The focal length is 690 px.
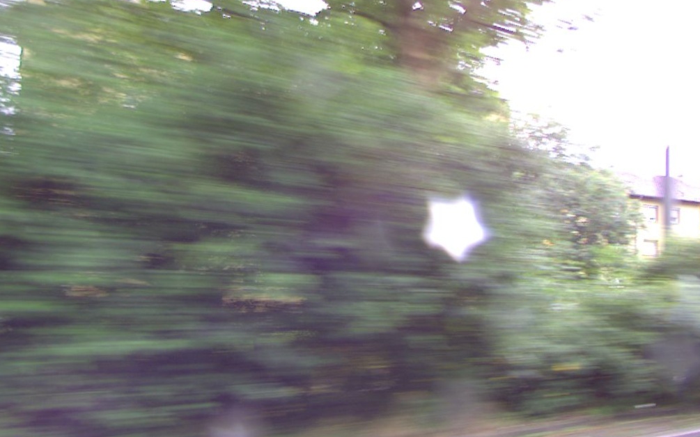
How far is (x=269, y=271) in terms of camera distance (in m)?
4.75

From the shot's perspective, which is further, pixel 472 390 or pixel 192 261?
pixel 472 390

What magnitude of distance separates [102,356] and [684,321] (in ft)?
22.1

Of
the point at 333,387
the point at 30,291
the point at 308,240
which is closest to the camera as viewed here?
the point at 30,291

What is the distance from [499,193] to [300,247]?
3.26m

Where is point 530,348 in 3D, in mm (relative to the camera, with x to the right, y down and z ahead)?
(1940, 1376, 7741)

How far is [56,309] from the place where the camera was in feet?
13.0

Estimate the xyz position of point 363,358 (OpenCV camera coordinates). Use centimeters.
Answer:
(13, 137, 700)

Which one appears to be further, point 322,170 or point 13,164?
point 322,170

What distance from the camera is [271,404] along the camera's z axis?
19.4 ft

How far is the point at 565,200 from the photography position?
32.1 metres

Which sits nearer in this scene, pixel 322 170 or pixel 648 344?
pixel 322 170

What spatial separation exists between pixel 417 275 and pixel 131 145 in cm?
343

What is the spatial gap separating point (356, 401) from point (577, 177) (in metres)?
26.2

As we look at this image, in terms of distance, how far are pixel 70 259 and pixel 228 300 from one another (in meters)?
1.46

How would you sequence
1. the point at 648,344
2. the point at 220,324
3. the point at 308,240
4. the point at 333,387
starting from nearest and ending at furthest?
1. the point at 220,324
2. the point at 308,240
3. the point at 333,387
4. the point at 648,344

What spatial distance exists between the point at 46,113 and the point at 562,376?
6.11 m

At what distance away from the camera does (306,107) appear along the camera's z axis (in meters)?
4.95

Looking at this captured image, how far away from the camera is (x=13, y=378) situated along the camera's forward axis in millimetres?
3782

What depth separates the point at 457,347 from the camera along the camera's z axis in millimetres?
6703

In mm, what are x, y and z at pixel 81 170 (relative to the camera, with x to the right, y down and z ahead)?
(-1632, -287, 4042)

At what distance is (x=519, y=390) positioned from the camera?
7.84m

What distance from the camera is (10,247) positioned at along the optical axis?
4735mm
